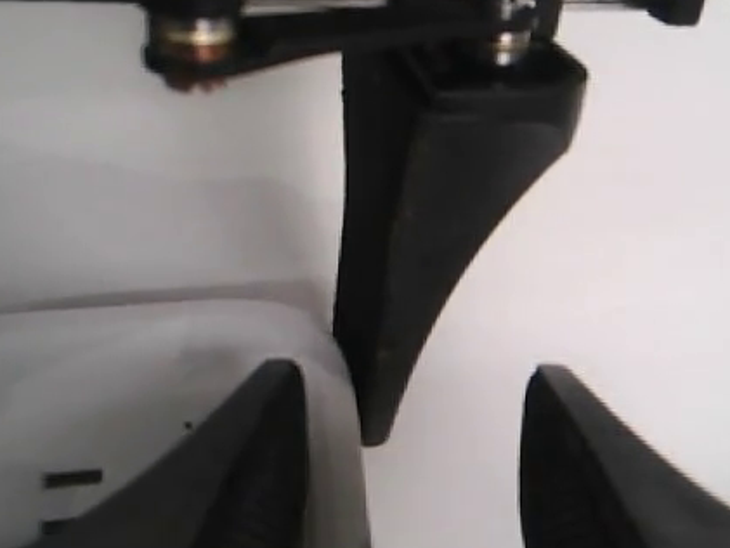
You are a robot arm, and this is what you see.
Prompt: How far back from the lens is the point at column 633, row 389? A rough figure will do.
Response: Its depth is about 172 millimeters.

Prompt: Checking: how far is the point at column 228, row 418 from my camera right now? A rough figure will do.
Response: 105 millimeters or so.

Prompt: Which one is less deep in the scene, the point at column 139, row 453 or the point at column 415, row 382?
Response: The point at column 139, row 453 is closer to the camera.

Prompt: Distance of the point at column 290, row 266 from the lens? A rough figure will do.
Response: Estimated at 173 millimeters.

